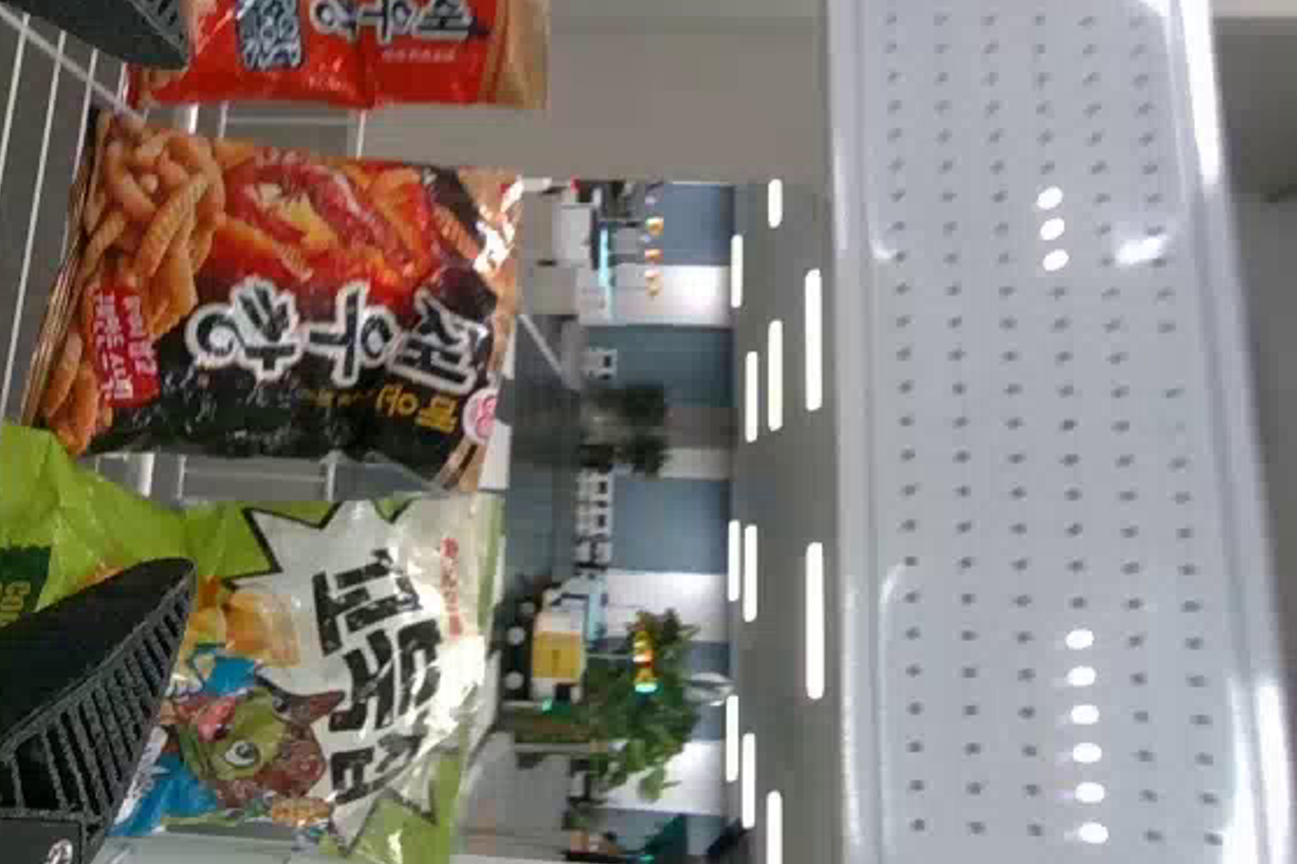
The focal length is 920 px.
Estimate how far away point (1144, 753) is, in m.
0.40
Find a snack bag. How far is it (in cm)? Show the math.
Position in the image: (259, 301)
Edge pixels: (58, 277), (507, 346)
Size in pixels = √((507 - 58)² + (346 - 277)²) = 454 px
Actual size ≈ 19.4 cm
Distance = focal length · actual size / size in pixels = 920 · 19.4 / 454 = 39.3 cm
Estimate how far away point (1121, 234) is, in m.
0.45
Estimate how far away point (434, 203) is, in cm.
43.6
